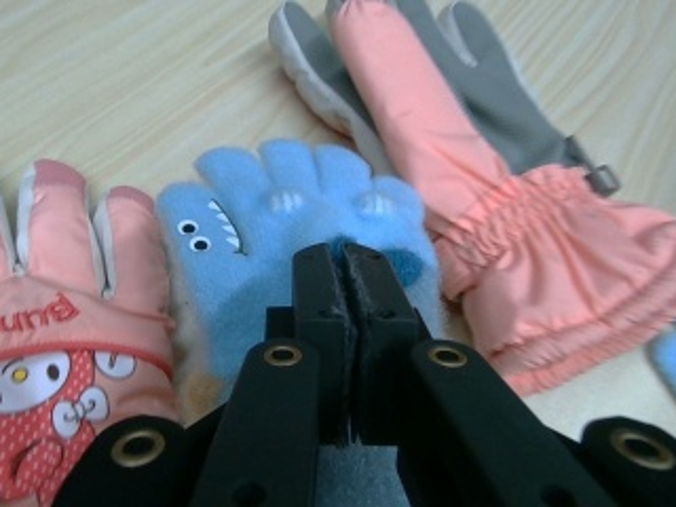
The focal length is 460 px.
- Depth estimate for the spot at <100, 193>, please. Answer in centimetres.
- 19.2cm.
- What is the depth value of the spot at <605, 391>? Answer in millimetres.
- 192mm.
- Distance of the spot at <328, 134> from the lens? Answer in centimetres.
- 22.8cm.
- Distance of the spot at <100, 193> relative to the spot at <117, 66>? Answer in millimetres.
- 78mm.
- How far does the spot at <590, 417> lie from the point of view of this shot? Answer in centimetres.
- 18.7cm.
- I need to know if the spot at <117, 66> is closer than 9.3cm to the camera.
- No.
